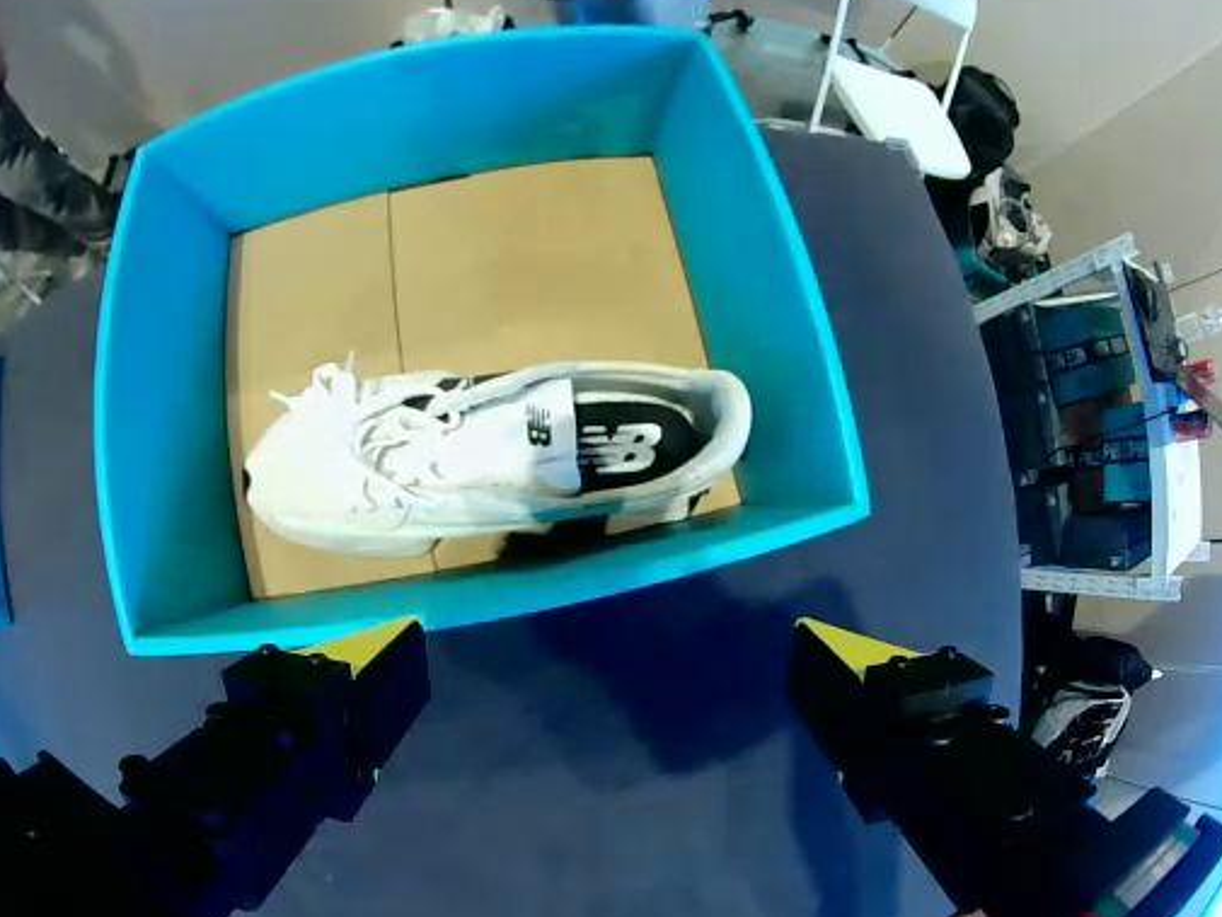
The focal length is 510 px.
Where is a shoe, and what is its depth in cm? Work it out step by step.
Pixel: (390, 465)
Edge pixels: (496, 376), (498, 534)
Apparent size = sqrt((498 - 496)^2 + (534 - 376)^2) = 158 px
Physical size: about 7.8 cm
Distance = focal length * physical size / apparent size = 510 * 7.8 / 158 = 25.2 cm
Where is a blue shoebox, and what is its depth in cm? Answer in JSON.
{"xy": [395, 119], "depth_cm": 26.0}
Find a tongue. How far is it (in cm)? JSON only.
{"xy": [519, 441], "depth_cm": 22.7}
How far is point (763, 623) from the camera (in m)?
0.343
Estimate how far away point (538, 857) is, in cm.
29.3
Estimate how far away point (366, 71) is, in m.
0.210
